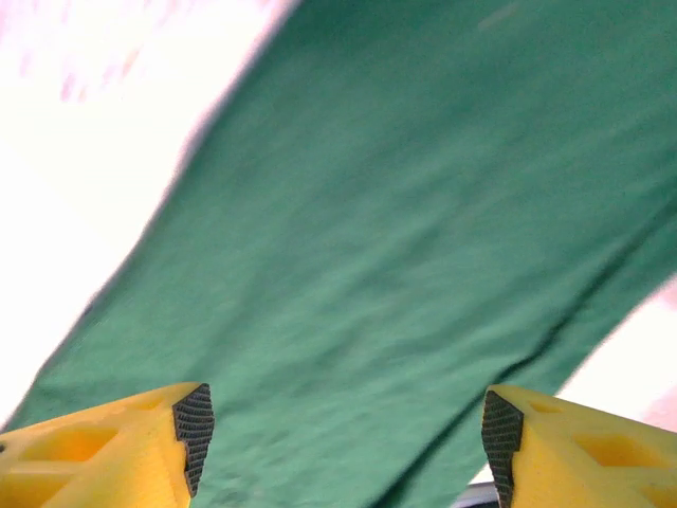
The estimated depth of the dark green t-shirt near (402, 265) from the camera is 20 centimetres.
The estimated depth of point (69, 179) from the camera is 13 centimetres.
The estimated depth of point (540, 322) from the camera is 27 centimetres.
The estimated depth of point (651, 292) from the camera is 31 centimetres.
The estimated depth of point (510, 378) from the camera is 29 centimetres.
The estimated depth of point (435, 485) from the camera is 32 centimetres.
